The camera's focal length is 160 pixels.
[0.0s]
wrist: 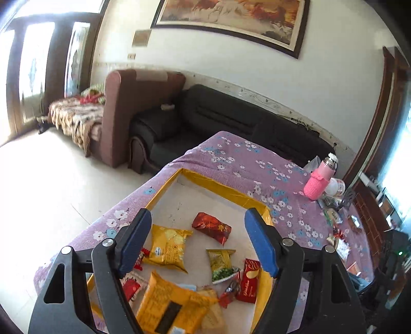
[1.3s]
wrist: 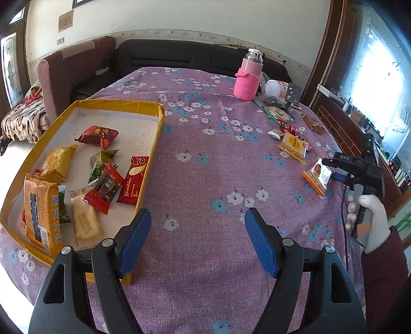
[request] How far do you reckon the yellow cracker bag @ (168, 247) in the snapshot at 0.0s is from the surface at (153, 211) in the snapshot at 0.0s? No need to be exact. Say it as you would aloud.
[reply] Eight centimetres
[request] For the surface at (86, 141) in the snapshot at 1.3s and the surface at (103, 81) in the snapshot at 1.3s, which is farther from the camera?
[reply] The surface at (103, 81) in the snapshot at 1.3s
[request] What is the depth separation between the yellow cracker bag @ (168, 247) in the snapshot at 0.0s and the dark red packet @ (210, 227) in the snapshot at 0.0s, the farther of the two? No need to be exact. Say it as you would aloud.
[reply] Five centimetres
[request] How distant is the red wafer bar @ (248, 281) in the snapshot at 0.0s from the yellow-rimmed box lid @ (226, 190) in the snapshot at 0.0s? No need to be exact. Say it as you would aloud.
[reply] Twenty centimetres
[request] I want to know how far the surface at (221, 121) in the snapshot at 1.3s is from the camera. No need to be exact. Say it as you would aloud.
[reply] Thirty-seven centimetres
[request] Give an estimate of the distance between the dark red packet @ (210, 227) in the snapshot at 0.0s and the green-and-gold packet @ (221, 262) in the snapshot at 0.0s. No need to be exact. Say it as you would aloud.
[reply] Six centimetres
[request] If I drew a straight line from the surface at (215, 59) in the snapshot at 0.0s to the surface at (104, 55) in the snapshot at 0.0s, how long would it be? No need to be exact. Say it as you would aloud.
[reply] Two hundred eight centimetres
